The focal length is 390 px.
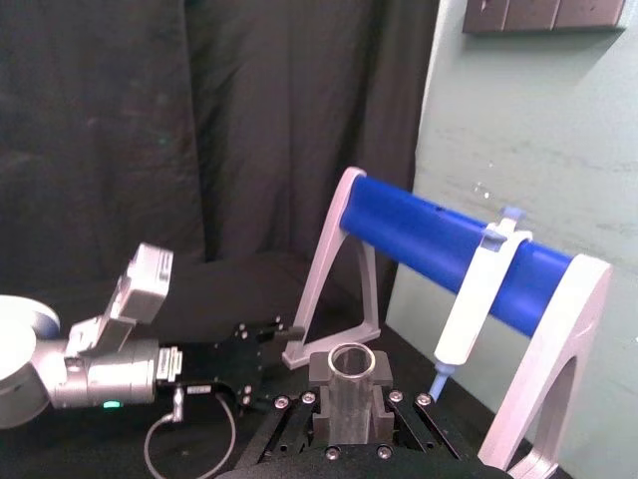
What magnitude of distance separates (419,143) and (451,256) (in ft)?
2.017

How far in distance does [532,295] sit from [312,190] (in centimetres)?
60.9

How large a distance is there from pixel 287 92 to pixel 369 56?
7.44 inches

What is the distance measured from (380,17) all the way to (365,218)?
0.510 meters

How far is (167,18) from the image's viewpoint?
1.991 ft

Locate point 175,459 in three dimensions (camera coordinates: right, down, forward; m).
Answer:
(-0.149, 0.230, 0.409)

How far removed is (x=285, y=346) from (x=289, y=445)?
487 mm

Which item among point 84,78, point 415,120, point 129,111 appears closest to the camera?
point 84,78

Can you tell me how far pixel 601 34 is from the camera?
1.920 ft

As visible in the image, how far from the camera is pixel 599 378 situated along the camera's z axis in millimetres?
668

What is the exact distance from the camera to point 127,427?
0.437 m

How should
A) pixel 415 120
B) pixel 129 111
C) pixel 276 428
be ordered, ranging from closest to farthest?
pixel 276 428
pixel 129 111
pixel 415 120

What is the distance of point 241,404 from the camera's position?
0.358 metres

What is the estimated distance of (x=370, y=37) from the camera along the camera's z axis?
773 millimetres

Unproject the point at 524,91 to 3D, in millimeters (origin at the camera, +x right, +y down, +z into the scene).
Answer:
(368, -265, 693)

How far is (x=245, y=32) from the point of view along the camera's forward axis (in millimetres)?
676

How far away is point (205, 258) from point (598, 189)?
0.722m

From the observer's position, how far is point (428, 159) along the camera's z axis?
905 mm

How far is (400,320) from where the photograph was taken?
3.584ft

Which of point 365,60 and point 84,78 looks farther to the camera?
point 365,60

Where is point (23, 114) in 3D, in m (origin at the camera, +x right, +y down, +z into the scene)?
(-0.436, -0.187, 0.575)

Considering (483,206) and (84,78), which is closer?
(84,78)

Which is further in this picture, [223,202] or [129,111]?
[223,202]
